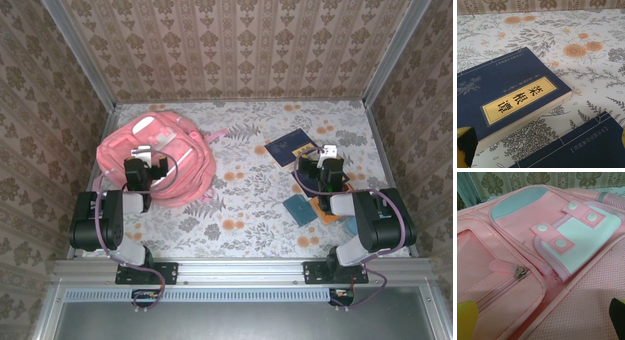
Operator: Hey, is the hand aimed at the yellow label at x=498, y=101 to within about 4 centimetres?
Robot: No
Operator: Along the approach direction, how far is the yellow label at x=498, y=101 past the fingertips?
Robot: 8.6 centimetres
